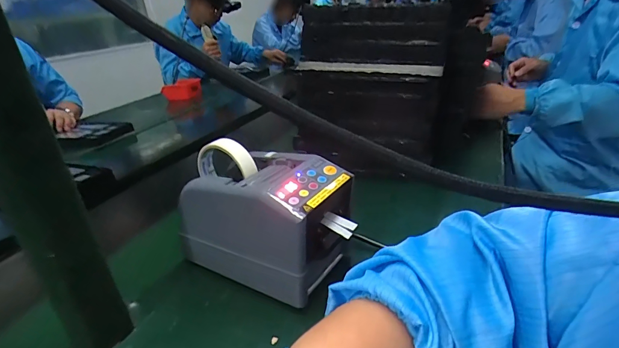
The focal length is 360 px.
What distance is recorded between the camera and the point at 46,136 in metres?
0.290

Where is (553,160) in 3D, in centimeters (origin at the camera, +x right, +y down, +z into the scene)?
(73.8, -4.1, 108.9)

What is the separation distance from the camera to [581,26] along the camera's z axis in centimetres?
95.9

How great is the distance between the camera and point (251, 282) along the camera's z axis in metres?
0.404

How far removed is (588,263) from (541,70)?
117.9 cm

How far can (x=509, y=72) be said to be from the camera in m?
1.081

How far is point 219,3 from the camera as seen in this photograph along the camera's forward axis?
6.145 ft

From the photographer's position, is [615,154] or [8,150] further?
[615,154]

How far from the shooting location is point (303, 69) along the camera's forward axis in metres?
0.649

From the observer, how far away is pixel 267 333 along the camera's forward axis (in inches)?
13.97

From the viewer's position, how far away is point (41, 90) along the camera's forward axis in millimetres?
1304

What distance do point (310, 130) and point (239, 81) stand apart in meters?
1.313

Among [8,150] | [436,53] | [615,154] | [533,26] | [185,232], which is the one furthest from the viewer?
[533,26]

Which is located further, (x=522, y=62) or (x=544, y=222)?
(x=522, y=62)

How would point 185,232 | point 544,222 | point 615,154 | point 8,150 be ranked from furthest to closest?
point 615,154
point 185,232
point 8,150
point 544,222

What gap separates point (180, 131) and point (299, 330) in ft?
4.593

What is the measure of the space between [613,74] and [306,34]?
678mm

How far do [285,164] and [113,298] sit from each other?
0.730 ft

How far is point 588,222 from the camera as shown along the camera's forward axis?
223 mm

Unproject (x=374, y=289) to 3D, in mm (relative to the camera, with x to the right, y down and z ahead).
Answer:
(42, 75, 235)

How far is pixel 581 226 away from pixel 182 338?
1.164 ft

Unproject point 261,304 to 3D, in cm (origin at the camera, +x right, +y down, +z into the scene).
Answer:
(-5.2, 14.0, 38.6)

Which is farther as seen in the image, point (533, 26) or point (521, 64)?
point (533, 26)
